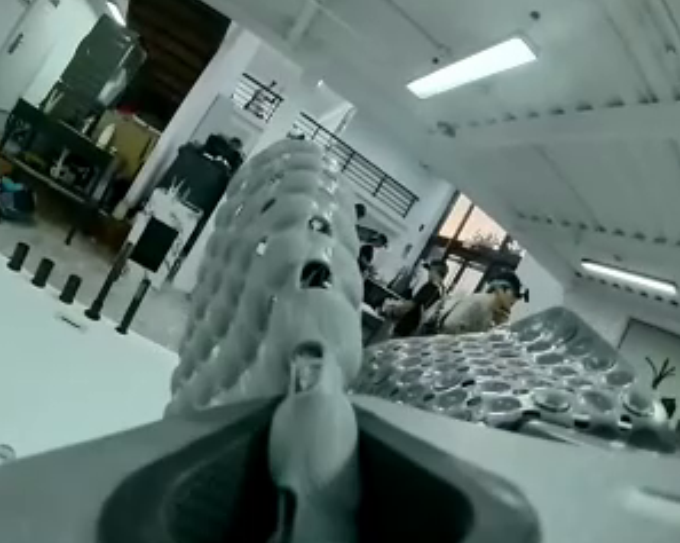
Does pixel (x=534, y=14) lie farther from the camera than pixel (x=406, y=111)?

No.

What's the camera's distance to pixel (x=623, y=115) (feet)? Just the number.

5.6

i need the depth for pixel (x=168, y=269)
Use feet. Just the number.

8.9

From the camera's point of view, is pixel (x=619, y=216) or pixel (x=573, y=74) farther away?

pixel (x=619, y=216)

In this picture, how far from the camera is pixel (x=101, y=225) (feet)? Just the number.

9.1

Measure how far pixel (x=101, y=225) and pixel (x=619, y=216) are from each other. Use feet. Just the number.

16.3

